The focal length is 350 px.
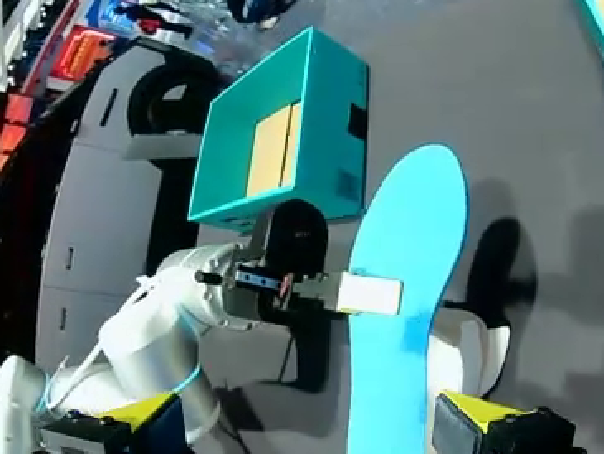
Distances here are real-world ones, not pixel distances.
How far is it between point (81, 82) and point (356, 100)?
262.6 centimetres

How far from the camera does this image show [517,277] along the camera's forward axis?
0.340 meters

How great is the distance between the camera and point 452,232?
0.209 metres

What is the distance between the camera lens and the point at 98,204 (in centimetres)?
227.0

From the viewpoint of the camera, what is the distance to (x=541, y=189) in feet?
1.096

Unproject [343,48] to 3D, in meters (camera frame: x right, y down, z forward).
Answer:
(0.070, -0.314, 0.558)

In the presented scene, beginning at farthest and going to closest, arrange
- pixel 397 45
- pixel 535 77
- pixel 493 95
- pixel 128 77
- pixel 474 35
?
pixel 128 77 > pixel 397 45 > pixel 474 35 > pixel 493 95 > pixel 535 77

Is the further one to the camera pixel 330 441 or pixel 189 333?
pixel 330 441

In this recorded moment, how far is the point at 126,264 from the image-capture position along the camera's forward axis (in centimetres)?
238.2

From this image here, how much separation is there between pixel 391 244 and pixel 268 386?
20.00 inches

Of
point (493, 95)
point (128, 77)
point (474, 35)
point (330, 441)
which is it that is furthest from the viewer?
point (128, 77)

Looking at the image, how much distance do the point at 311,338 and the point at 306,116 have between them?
1.164 feet

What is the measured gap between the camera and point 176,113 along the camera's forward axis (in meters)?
2.760

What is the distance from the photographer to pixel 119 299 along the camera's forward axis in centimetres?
231.4

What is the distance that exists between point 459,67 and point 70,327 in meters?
2.610

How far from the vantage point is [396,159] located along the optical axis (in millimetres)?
515

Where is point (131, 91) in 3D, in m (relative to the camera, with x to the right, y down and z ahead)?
(-1.373, -1.136, 2.483)

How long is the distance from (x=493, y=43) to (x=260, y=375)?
0.721 meters

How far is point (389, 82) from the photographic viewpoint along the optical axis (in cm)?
55.5

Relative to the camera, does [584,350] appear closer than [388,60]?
Yes

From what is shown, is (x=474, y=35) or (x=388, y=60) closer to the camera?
(x=474, y=35)

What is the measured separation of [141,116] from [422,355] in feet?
9.480

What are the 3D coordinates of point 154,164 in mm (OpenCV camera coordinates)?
(-1157, -515, 2589)
